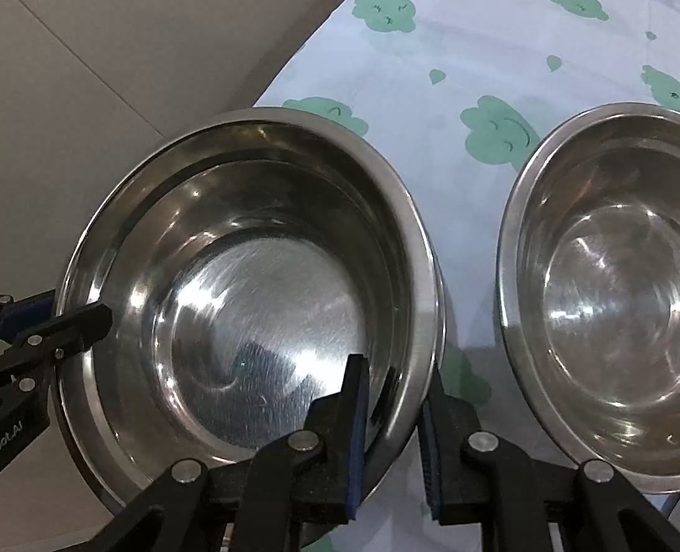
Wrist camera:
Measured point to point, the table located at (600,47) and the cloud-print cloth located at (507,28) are 7.5 centimeters apart.
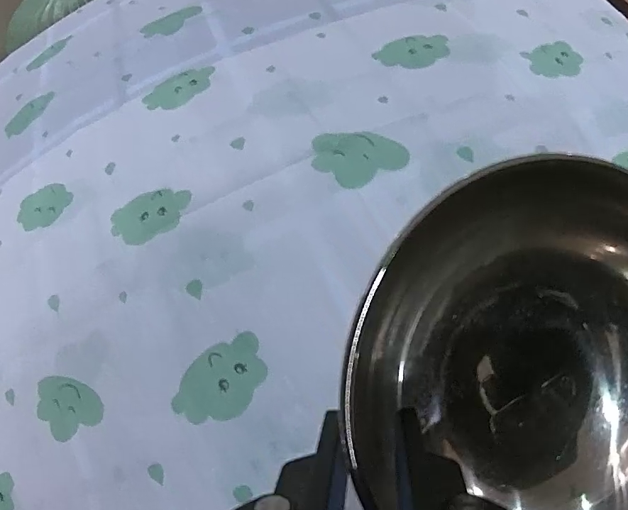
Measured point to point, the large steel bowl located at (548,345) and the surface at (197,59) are 37.9 centimeters apart.
